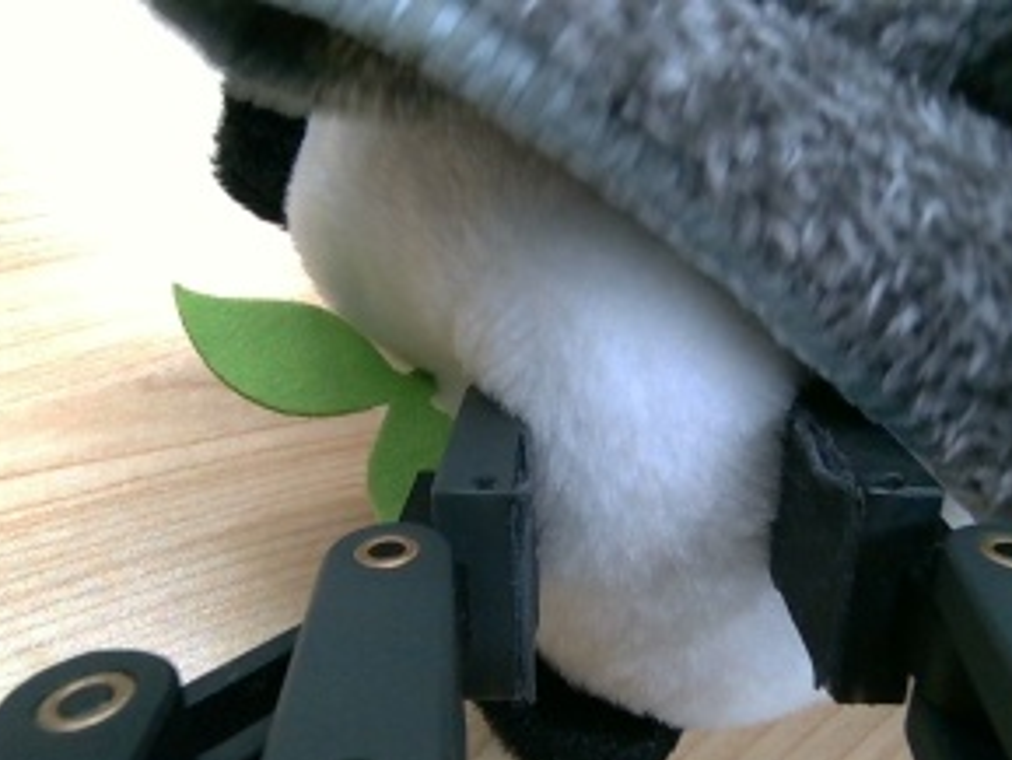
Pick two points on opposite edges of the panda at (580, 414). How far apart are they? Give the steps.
Actual size ≈ 9.5 cm
Edge pixels: (432, 116), (734, 724)
Apparent size = √((734 − 432)² + (724 − 116)²) = 679 px
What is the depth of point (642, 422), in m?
0.088
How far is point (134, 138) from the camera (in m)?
0.193
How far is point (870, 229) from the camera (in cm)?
8.6
